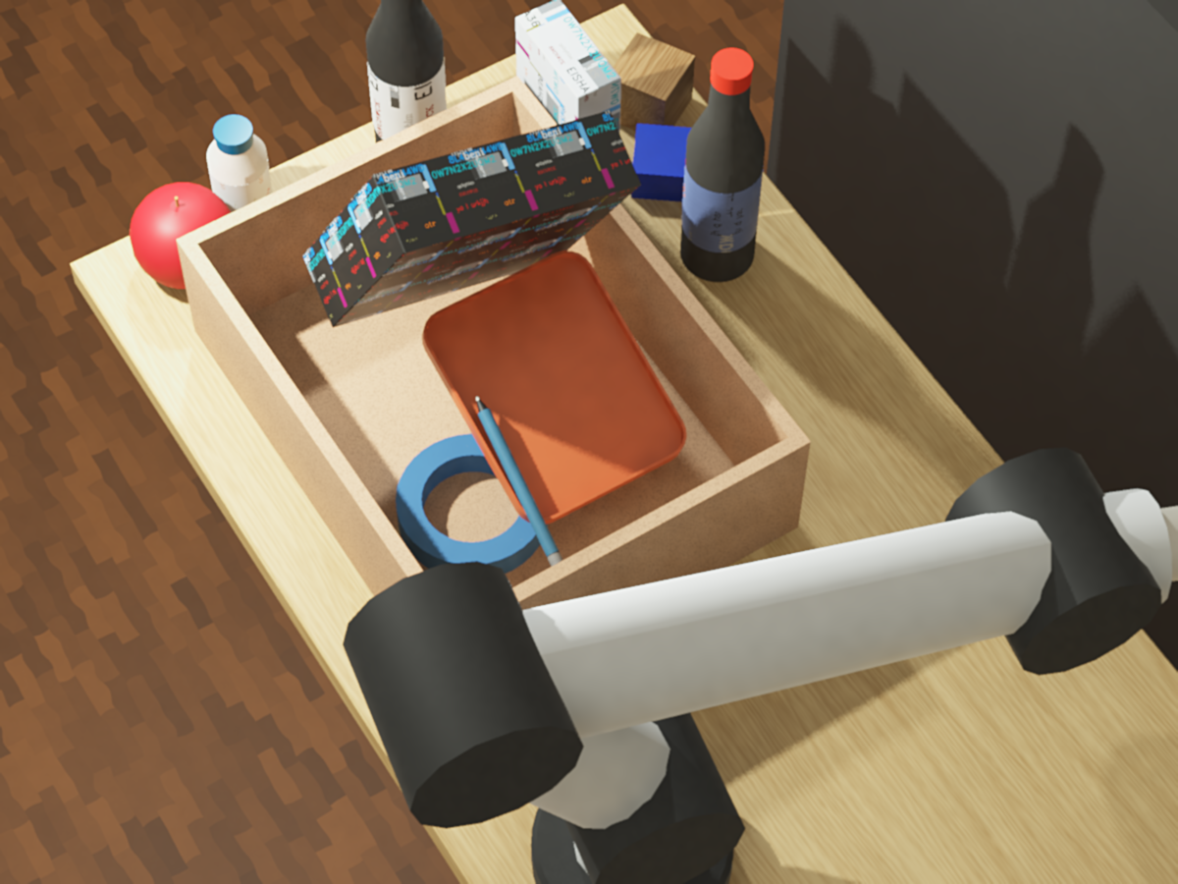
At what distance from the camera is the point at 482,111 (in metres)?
2.107

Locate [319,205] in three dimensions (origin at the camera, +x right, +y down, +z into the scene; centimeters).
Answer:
(-20.7, -18.1, 208.0)

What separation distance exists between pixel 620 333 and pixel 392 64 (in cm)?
28.0

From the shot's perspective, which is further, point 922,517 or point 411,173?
point 922,517

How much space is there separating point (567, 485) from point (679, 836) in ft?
1.155

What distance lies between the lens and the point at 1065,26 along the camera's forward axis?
2063mm

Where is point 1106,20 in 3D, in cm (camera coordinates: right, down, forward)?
(38.4, -31.2, 200.8)

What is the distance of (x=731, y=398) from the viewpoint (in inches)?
78.87

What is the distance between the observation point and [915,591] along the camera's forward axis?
5.696 ft

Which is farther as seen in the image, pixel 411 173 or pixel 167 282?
pixel 167 282

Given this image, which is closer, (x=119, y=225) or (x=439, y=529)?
(x=439, y=529)

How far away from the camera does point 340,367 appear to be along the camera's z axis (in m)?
2.110

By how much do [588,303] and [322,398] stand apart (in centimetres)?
22.3

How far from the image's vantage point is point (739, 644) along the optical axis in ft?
5.421

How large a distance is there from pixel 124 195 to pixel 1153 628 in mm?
1509

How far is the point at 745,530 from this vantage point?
1.991 m

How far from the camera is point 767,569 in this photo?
1699 millimetres

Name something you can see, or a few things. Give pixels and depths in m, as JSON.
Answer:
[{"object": "bottle", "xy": [722, 176], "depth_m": 2.046}, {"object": "pen", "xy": [518, 483], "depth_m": 1.976}]
